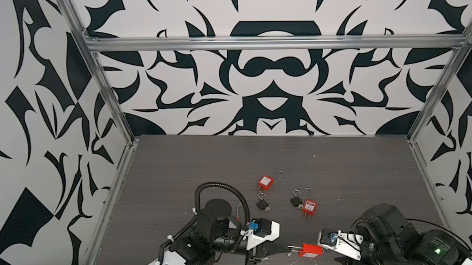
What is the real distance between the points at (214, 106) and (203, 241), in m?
0.674
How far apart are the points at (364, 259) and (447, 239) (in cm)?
17.0
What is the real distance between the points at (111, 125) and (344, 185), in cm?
92.4
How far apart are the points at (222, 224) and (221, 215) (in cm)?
2.3
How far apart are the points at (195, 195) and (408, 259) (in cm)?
39.7
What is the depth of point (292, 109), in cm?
119.0
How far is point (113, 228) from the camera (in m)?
1.016
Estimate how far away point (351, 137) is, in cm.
127.0
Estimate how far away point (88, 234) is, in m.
1.010
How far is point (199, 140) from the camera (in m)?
1.262
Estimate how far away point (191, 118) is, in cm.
121.8
